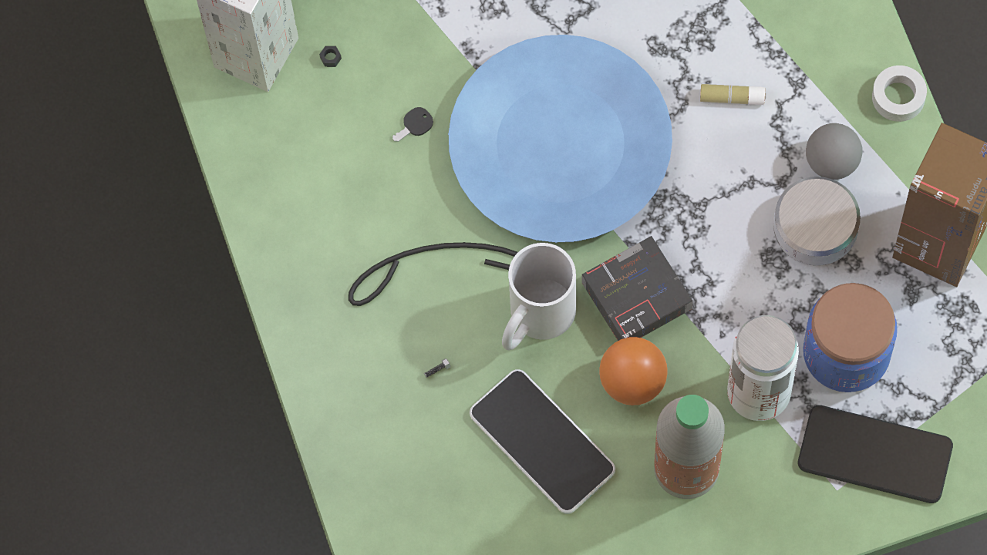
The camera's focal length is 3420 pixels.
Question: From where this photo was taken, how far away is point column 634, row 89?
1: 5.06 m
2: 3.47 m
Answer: 2

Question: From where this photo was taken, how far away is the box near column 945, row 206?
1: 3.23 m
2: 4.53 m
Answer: 1

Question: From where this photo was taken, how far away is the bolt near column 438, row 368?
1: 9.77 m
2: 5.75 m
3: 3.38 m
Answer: 3

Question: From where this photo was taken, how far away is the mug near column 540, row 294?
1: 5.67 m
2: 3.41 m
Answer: 2

